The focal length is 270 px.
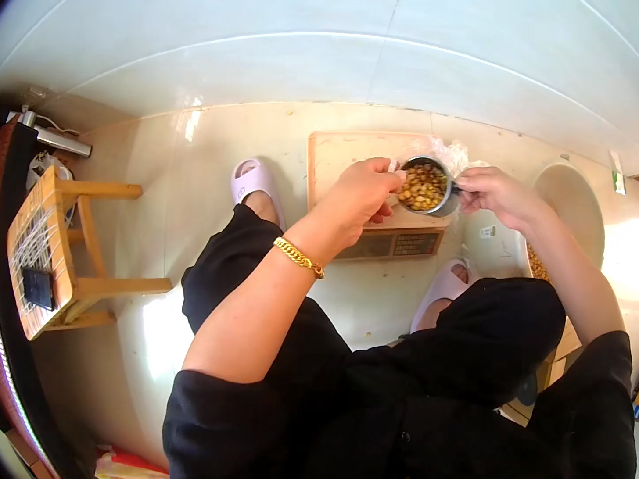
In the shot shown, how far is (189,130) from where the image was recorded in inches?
28.86

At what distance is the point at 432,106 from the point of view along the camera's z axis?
673mm

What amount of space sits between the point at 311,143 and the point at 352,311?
1.451 feet

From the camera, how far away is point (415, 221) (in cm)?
59.3

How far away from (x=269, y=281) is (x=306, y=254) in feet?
0.129

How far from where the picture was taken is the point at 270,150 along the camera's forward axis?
724mm

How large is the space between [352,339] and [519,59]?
824 millimetres

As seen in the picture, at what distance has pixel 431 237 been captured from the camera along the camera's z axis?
24.96 inches

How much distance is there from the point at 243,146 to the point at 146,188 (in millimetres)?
360

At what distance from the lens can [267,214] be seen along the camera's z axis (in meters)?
0.597

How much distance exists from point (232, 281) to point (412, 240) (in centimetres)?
50.0

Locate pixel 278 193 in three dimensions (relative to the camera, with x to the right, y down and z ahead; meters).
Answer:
(-0.106, -0.117, 0.690)

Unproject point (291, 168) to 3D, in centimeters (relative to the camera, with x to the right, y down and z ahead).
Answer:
(-7.7, -19.0, 71.3)

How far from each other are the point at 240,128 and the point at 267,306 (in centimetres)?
66.5

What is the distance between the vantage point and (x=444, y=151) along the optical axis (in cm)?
44.3

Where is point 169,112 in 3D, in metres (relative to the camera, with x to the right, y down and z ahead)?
(-0.513, -0.418, 0.739)

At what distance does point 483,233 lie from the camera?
1.823 feet

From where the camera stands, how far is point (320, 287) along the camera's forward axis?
72.7 cm
